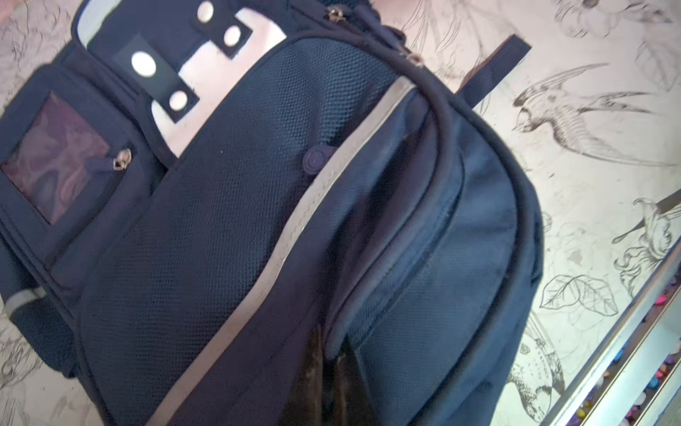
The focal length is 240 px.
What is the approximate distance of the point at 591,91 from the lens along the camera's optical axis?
0.247m

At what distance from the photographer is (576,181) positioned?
23.4cm

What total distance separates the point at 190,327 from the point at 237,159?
0.090 m

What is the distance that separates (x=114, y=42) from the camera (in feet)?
0.620

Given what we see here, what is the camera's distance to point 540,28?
0.857ft

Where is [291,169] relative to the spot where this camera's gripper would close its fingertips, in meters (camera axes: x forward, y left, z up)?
(0.030, 0.018, 0.069)

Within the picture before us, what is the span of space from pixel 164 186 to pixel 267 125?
8.1cm

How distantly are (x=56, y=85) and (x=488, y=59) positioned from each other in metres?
0.409

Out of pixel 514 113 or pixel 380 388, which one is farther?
pixel 514 113

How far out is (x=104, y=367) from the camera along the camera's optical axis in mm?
144

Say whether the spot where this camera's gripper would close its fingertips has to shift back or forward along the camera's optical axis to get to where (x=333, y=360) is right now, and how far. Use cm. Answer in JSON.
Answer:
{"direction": "back", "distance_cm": 1.7}

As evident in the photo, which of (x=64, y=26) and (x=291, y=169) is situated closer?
(x=291, y=169)

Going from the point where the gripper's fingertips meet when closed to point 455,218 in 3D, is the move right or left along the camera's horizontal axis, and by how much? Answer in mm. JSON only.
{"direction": "right", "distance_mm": 46}

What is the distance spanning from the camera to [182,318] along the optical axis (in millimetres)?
133

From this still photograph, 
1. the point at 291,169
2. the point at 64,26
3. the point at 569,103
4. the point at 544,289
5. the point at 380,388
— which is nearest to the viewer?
the point at 380,388

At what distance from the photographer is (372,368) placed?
0.090m

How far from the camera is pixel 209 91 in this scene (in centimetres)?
17.7

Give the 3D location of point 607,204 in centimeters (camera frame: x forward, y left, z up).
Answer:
(22.9, -27.0, 0.3)

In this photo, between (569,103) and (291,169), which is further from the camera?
(569,103)

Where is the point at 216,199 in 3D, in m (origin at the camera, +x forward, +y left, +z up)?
(0.137, 0.064, 0.005)

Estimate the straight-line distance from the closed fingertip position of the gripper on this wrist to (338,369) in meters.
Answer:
0.022

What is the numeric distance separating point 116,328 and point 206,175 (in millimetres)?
105

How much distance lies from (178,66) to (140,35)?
0.138ft

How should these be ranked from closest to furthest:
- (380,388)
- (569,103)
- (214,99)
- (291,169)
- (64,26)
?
(380,388), (291,169), (214,99), (569,103), (64,26)

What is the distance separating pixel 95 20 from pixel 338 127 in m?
0.231

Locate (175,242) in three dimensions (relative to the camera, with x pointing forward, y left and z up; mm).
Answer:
(143, 91, -19)

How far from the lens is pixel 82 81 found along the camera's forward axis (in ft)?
0.636
